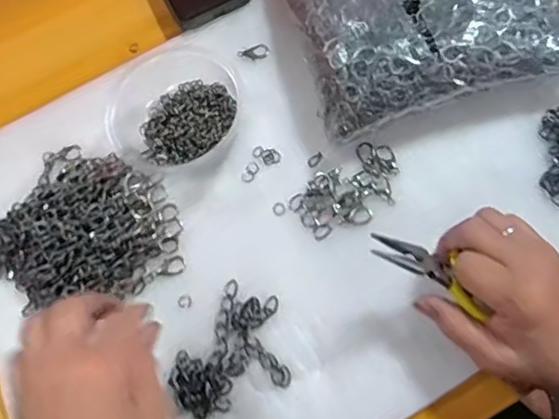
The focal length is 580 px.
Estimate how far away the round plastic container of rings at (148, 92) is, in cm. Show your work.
Edge pixels: (109, 102), (237, 101)
Actual size ≈ 11.4 cm
Apparent size = √((237 - 109)² + (102 - 101)²) = 128 px
Distance from the camera = focal length · actual size / apparent size = 580 · 11.4 / 128 = 51.7 cm
